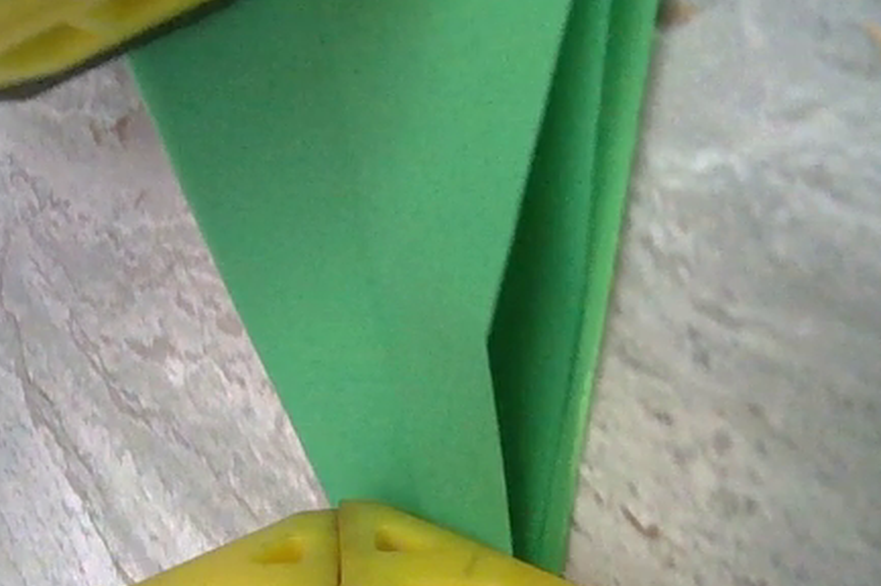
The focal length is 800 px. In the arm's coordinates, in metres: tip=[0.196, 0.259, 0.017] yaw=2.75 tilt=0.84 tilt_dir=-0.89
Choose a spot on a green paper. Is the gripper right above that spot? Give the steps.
Green paper: pixel (359, 119)
Spot straight below the gripper: (367, 535)
Gap right in the image ≈ 0.004 m
Gap up in the image ≈ 0.049 m
Image right, in the arm's axes = (cos(yaw), sin(yaw)) = (cos(2.75), sin(2.75)) = (-0.924, 0.382)
Image up, in the arm's axes = (-sin(yaw), cos(yaw)) = (-0.382, -0.924)
Move = gap right × image right + gap up × image up = 0.004 × (-0.924, 0.382) + 0.049 × (-0.382, -0.924) = (-0.022, -0.044) m
New position = tip + move = (0.196, 0.259) + (-0.022, -0.044) = (0.174, 0.215) m
Length of the move = √((-0.022)² + (-0.044)²) = 0.049 m
Lined up (within 0.02 m)? 0.049 ≥ 0.02, so no
